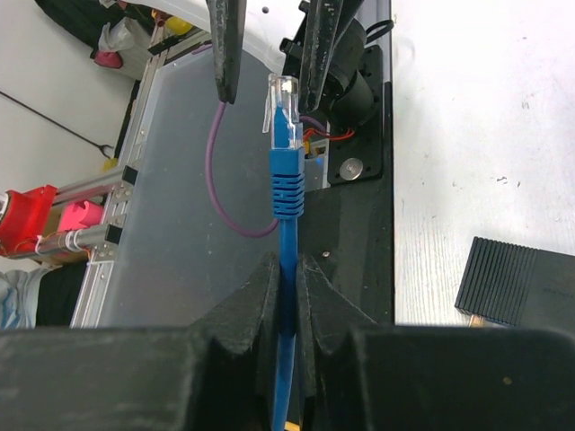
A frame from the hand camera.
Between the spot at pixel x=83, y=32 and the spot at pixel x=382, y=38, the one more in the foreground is the spot at pixel x=382, y=38.
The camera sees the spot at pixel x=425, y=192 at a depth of 0.412 m.
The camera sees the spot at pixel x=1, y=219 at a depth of 0.853 m.
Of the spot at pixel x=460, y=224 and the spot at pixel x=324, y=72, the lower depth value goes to the spot at pixel x=324, y=72.
